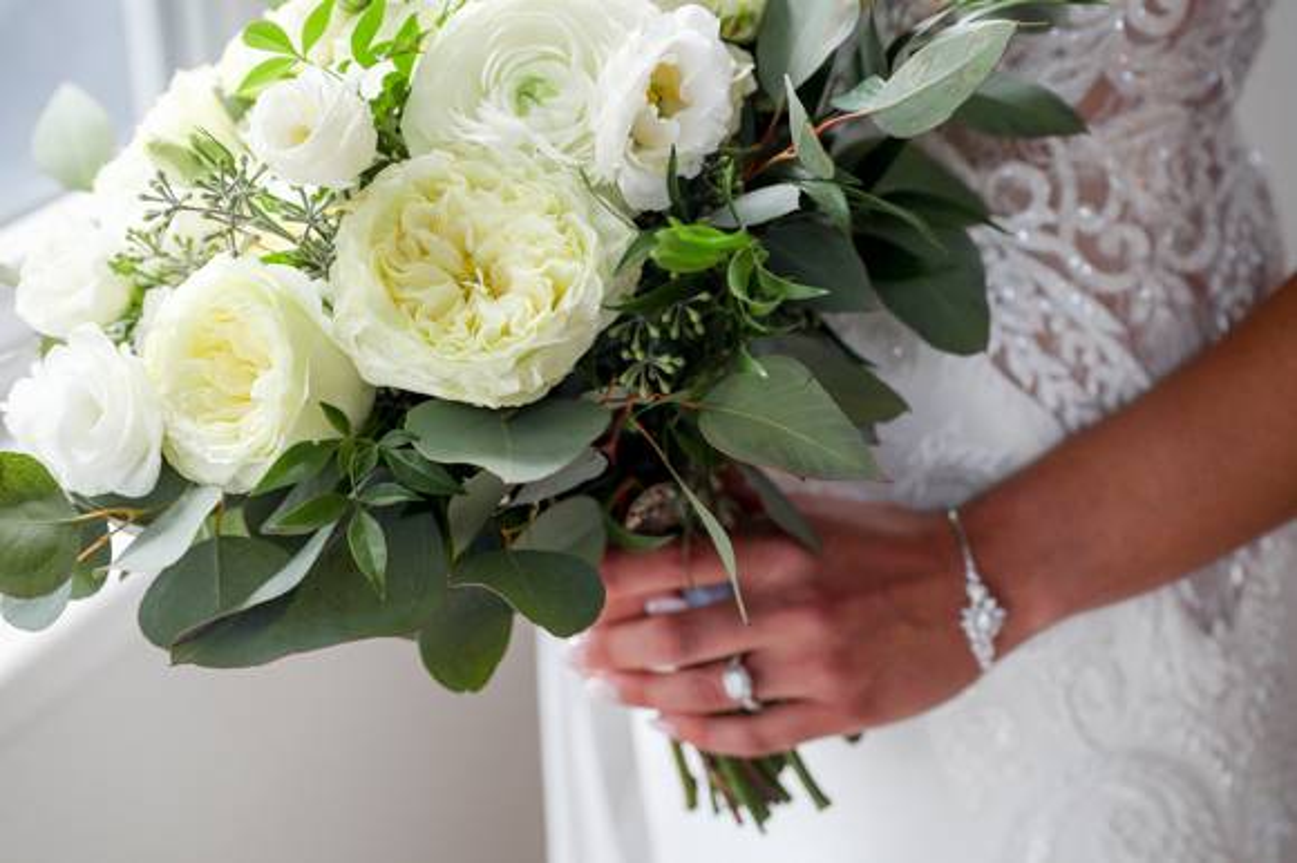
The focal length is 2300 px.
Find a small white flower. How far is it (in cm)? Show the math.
Location: (247, 370)
Endpoints: (233, 492), (256, 260)
Apparent size = sqrt((256 - 233)^2 + (492 - 260)^2) = 233 px
Actual size ≈ 7.1 cm
Distance from the camera = focal length * actual size / apparent size = 2300 * 7.1 / 233 = 70.1 cm
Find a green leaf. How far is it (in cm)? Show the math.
Location: (334, 604)
Endpoints: (177, 662), (446, 560)
Apparent size = sqrt((446 - 177)^2 + (662 - 560)^2) = 288 px
Actual size ≈ 8.9 cm
Distance from the camera = focal length * actual size / apparent size = 2300 * 8.9 / 288 = 71.1 cm
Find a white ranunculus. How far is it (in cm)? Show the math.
Location: (475, 276)
Endpoints: (334, 302), (627, 247)
Apparent size = sqrt((627 - 334)^2 + (302 - 247)^2) = 298 px
Actual size ≈ 8.9 cm
Distance from the camera = focal length * actual size / apparent size = 2300 * 8.9 / 298 = 68.7 cm
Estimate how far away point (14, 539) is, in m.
0.696
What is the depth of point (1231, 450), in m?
0.912
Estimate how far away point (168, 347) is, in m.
0.695
